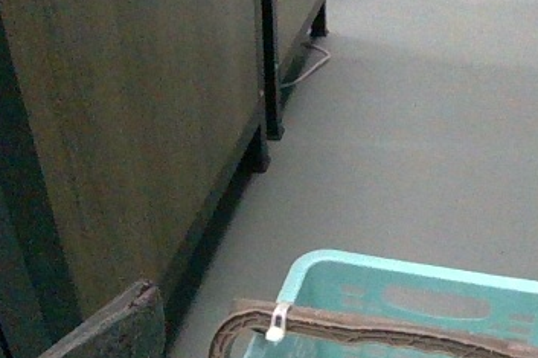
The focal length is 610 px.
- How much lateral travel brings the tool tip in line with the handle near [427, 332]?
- Lining my fingers up with the handle near [427, 332] takes a sideways move of 37 mm right.
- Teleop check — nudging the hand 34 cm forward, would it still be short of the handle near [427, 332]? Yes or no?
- no
